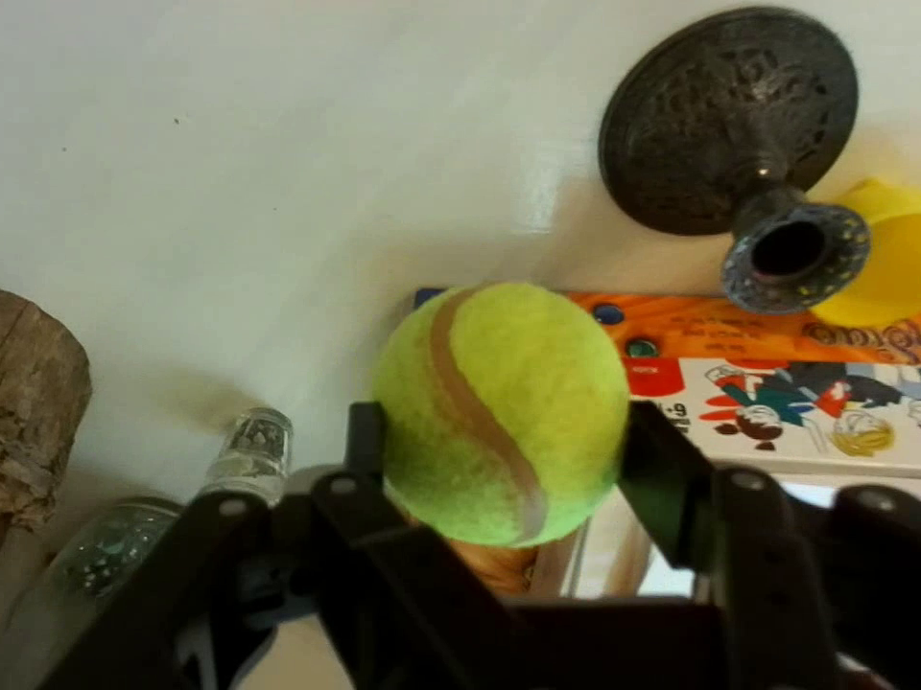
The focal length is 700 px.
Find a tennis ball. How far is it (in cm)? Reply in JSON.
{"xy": [502, 381], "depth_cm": 14.5}
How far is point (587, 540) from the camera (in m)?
0.297
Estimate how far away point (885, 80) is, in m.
0.262
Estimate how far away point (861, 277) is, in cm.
28.9
